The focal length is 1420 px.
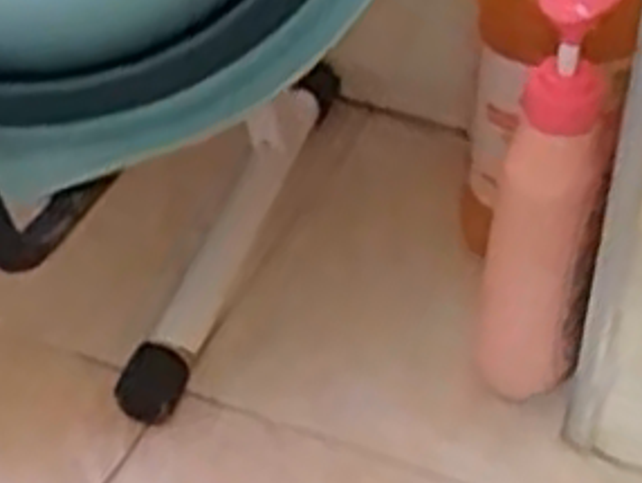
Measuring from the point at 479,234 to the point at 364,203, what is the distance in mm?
96

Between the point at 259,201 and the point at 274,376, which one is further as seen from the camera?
the point at 259,201

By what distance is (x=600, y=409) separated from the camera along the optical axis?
0.691 m

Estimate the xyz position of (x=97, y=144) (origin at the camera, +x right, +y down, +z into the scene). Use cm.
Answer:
(-10.3, -4.5, 66.7)

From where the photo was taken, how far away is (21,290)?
81.3 centimetres

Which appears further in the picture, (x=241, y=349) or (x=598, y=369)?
(x=241, y=349)

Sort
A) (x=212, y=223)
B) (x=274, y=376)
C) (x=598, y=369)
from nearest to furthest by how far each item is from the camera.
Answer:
(x=598, y=369)
(x=274, y=376)
(x=212, y=223)

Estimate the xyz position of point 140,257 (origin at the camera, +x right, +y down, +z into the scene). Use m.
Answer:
(-0.105, 0.009, 0.838)

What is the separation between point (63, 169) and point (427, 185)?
280 mm

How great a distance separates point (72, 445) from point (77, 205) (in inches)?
5.19

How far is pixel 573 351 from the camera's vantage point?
71.6 cm

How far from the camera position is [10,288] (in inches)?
32.01

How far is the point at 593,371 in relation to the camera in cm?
68.5

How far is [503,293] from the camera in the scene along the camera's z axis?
703 mm

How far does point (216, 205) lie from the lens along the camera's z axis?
85.3 centimetres

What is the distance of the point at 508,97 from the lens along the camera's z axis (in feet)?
2.413

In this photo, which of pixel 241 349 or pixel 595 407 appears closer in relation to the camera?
pixel 595 407

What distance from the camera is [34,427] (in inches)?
28.72

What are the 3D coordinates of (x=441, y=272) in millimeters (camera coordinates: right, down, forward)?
(69, 18, 814)

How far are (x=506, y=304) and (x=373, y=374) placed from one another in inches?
3.43

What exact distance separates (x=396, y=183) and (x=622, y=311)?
0.839ft

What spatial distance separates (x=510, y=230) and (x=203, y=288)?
0.702 ft

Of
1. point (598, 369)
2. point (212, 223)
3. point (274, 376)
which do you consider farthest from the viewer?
point (212, 223)
